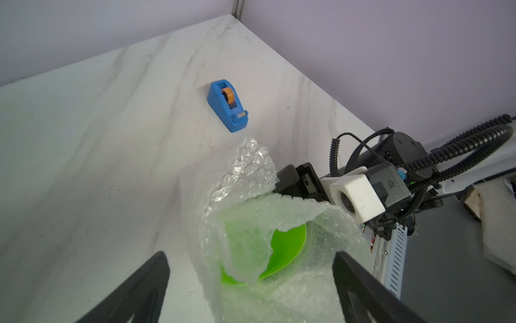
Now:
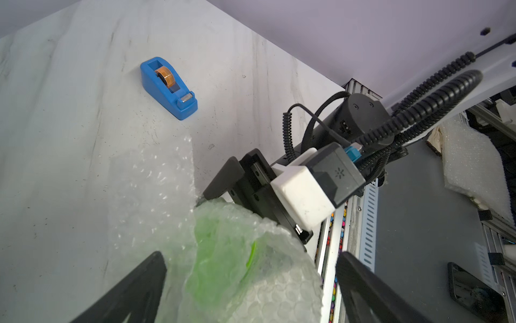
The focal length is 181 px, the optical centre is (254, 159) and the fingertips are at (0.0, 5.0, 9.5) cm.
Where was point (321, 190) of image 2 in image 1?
[375, 194]
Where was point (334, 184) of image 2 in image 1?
[386, 191]
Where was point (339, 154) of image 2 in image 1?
[391, 170]
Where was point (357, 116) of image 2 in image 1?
[400, 149]
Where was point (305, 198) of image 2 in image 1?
[363, 197]
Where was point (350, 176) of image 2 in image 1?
[399, 188]
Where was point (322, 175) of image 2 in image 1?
[376, 183]
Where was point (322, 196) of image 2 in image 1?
[376, 198]
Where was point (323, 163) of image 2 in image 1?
[378, 174]
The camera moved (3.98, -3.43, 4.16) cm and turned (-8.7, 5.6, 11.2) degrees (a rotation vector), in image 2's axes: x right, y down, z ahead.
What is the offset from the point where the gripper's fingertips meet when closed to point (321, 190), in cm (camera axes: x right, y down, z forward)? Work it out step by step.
In image 1: (375, 194)
Lens distortion: small
Corrected for the turn = (375, 194) rotated by (8.7, -5.6, -11.2) degrees = (352, 144)
Parallax in y = 144 - 190 = -46 px
Pixels from centre = 144 - 159 = -15 px
Depth = (focal length * move down - pixels from centre * move ahead) / parallax = (181 * (-3.43) - (-15) * 4.16) / (-46) = (-620.83 - (-62.4)) / (-46) = -558.43 / (-46) = 12.1 cm
Right of the camera = (x - centre x) * depth / focal length = (321 - 254) * 12.1 / 181 = 4.5 cm
Down from the camera = (y - centre y) * depth / focal length = (190 - 159) * 12.1 / 181 = 2.1 cm
Offset = (right, down, depth) - fingertips = (4.5, 2.1, 12.1) - (0.0, 5.0, 9.5) = (4.5, -2.9, 2.6) cm
Would closing now pinch that exact spot? no
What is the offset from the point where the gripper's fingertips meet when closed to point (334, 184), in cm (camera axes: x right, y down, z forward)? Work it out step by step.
In image 1: (386, 191)
Lens distortion: small
Corrected for the turn = (386, 191) rotated by (8.7, -5.6, -11.2) degrees = (361, 140)
Parallax in y = 140 - 184 = -44 px
Pixels from centre = 140 - 159 = -19 px
Depth = (focal length * move down - pixels from centre * move ahead) / parallax = (181 * (-3.43) - (-19) * 4.16) / (-44) = (-620.83 - (-79.04)) / (-44) = -541.79 / (-44) = 12.3 cm
Right of the camera = (x - centre x) * depth / focal length = (334 - 254) * 12.3 / 181 = 5.4 cm
Down from the camera = (y - centre y) * depth / focal length = (184 - 159) * 12.3 / 181 = 1.7 cm
Offset = (right, down, depth) - fingertips = (5.4, 1.7, 12.3) - (0.0, 5.0, 9.5) = (5.4, -3.3, 2.8) cm
Would closing now pinch that exact spot? no
